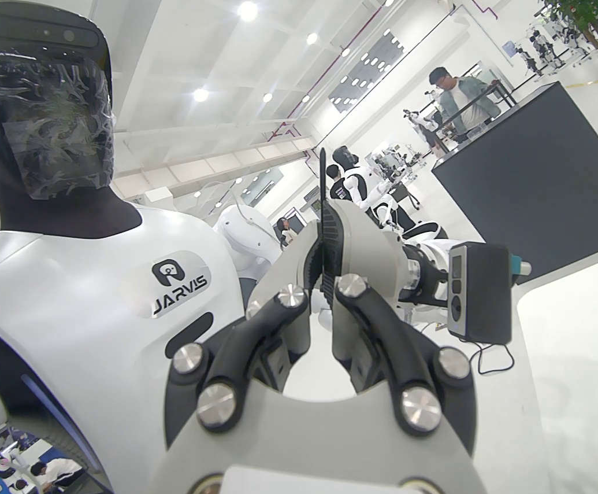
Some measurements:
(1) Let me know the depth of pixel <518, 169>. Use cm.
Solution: Approximately 130.2cm
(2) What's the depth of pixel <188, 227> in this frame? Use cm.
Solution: Approximately 41.8cm
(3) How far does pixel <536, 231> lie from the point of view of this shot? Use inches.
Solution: Approximately 53.1in
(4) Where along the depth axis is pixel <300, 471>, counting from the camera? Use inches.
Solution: Approximately 2.2in
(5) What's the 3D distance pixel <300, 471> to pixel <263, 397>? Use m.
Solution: Approximately 0.017m
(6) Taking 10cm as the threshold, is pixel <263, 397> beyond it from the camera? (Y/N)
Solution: N
